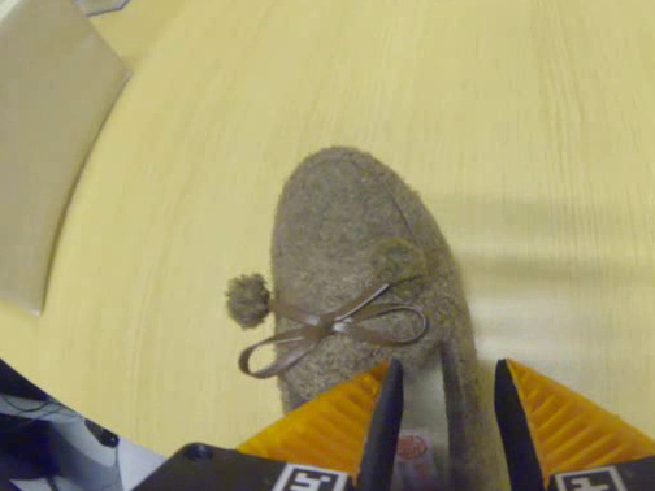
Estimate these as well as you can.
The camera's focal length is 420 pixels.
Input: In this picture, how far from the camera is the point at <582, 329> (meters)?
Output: 0.168 m
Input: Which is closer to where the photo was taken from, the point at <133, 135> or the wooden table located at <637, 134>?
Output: The wooden table located at <637, 134>
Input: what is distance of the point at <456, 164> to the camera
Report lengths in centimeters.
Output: 22.0 cm
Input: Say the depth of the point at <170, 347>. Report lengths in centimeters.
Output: 22.0 cm
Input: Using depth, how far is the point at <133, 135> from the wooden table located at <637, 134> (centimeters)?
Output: 36.7 cm
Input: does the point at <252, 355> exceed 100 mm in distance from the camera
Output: Yes
